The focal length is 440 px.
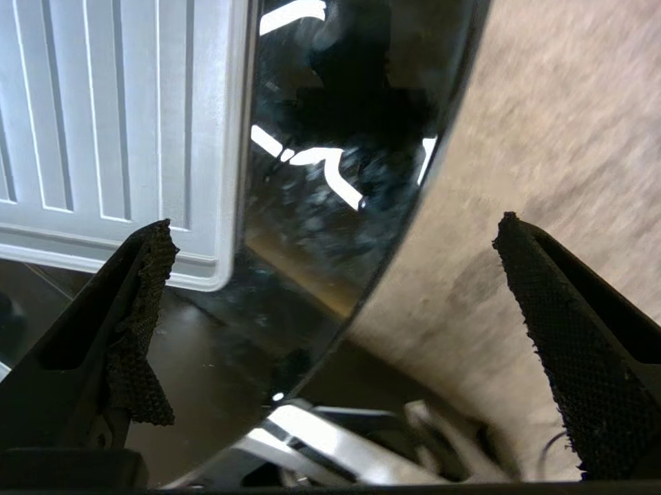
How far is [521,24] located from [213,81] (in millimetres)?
495

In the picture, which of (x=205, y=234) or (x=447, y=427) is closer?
(x=205, y=234)

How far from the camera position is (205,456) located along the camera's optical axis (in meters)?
0.321

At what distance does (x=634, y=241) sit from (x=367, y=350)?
0.433m

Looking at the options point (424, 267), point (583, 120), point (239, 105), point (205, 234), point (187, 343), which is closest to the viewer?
point (239, 105)

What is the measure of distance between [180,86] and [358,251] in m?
0.120

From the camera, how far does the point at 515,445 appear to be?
2.835 ft

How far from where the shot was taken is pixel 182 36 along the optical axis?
18.8 cm

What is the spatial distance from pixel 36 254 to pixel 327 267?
163mm

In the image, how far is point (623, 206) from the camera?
651 millimetres

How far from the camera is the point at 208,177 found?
0.217 metres

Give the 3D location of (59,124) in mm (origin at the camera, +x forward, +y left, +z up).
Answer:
(209, 135, 61)

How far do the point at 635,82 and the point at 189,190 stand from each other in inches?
23.70

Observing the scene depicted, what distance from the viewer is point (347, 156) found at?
0.704ft

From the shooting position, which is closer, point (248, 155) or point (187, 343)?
point (248, 155)

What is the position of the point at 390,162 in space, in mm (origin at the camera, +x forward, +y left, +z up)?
(215, -28, 41)

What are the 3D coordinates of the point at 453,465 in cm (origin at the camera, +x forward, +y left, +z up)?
(62.2, -16.7, -30.0)

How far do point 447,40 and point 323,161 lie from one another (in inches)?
2.92

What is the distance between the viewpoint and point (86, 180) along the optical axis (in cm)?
22.2

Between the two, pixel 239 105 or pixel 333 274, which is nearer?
pixel 239 105

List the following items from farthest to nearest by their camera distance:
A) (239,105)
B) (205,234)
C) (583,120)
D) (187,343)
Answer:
(583,120) → (187,343) → (205,234) → (239,105)

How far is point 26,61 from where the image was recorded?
0.642 ft

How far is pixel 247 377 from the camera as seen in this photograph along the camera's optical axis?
284mm
